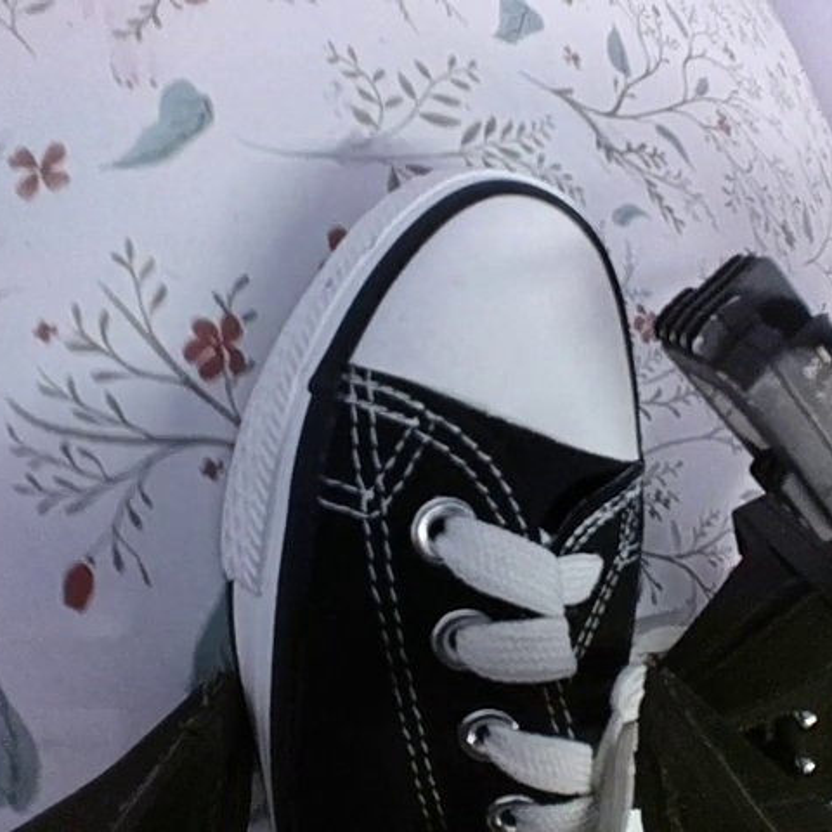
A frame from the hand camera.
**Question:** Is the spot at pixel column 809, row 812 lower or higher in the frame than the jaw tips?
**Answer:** lower

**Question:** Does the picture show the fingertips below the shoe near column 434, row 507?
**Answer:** yes

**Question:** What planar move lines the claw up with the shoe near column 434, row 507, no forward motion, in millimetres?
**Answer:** left: 2, then up: 34

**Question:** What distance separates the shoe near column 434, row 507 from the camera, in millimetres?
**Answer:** 91

